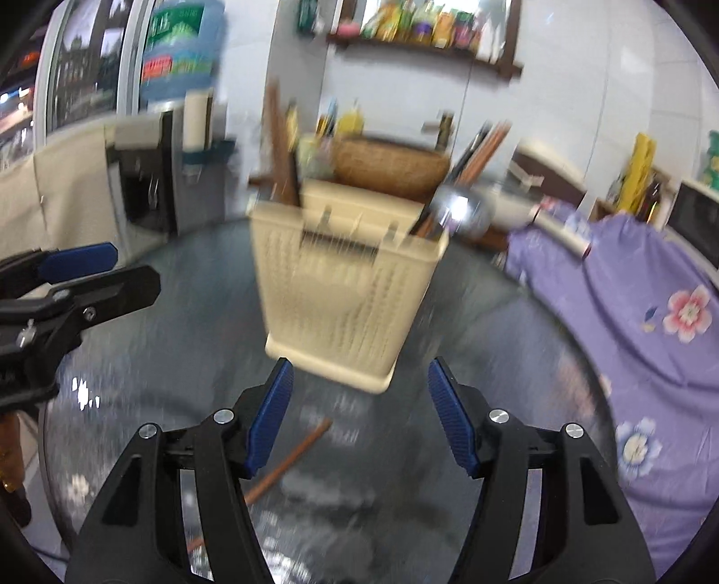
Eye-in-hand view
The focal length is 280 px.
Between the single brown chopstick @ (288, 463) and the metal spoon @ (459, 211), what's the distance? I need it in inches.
9.3 inches
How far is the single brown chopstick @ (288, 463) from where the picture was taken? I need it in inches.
7.3 inches
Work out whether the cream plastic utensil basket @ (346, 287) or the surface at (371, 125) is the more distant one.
the surface at (371, 125)
